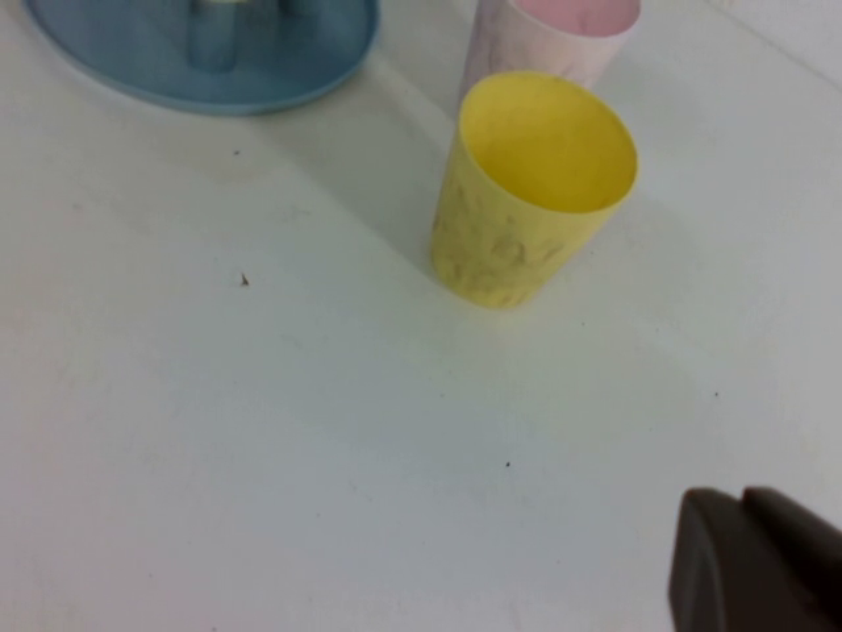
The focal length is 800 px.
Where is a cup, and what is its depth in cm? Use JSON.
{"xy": [542, 163], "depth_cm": 36.9}
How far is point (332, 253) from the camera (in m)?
0.372
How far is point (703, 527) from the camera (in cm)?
10.4
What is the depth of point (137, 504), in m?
0.292
